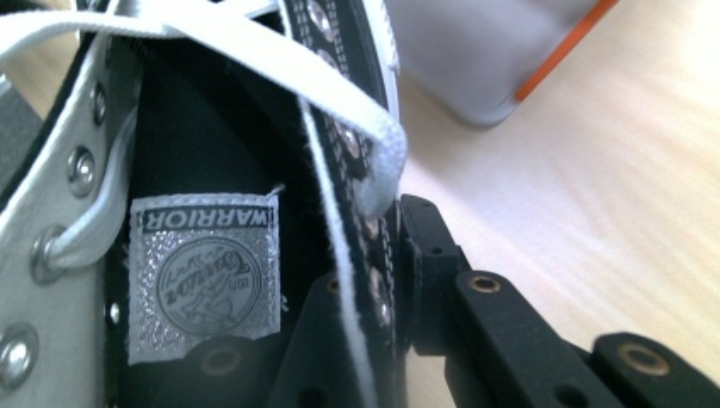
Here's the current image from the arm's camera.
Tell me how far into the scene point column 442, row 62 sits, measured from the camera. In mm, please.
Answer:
Close to 270 millimetres.
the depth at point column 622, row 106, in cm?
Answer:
Estimated at 26 centimetres.
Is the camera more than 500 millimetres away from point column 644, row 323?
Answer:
Nope
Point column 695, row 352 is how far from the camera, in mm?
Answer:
Looks like 241 millimetres.
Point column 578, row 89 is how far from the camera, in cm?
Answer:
Roughly 27 centimetres.
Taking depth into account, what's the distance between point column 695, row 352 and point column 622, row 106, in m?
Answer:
That's roughly 0.17 metres.
